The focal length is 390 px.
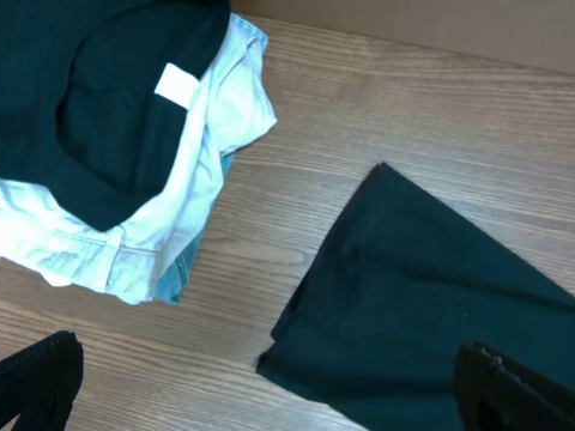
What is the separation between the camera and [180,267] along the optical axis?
363mm

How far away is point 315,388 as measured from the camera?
38.7cm

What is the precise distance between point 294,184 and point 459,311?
0.21m

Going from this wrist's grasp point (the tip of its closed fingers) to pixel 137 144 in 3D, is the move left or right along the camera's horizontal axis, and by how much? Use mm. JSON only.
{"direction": "left", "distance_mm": 112}

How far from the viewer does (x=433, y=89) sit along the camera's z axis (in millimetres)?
435

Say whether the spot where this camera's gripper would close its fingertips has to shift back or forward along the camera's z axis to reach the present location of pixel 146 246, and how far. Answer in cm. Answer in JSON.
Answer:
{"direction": "forward", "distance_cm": 21.4}

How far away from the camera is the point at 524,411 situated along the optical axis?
7.2 centimetres

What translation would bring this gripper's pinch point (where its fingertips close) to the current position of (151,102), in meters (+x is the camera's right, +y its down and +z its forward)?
(-0.102, -0.123, 0.206)

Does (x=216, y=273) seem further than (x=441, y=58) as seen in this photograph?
No

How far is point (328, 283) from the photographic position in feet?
1.32

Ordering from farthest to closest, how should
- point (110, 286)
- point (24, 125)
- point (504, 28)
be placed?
point (504, 28) > point (110, 286) > point (24, 125)

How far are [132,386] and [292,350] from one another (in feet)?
0.55

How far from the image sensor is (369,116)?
0.43 meters

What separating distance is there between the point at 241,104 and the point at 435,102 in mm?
219

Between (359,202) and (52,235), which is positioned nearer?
(52,235)

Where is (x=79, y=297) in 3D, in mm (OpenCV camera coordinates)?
(-220, 87, 400)

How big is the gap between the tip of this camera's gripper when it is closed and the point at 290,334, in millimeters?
314

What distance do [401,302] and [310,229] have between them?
118mm

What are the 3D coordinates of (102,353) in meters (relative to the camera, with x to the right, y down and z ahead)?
(-0.192, 0.143, 0.392)

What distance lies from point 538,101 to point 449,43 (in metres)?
0.12

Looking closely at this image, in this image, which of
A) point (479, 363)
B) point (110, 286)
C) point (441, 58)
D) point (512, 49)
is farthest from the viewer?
point (441, 58)

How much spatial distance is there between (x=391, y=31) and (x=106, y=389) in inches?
18.95

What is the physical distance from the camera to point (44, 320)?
396mm

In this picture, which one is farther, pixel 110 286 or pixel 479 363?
pixel 110 286

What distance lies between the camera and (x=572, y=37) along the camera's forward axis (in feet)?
1.22

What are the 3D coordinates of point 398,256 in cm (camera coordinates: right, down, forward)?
(11.4, 4.3, 40.7)

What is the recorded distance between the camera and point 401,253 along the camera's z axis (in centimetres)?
40.7
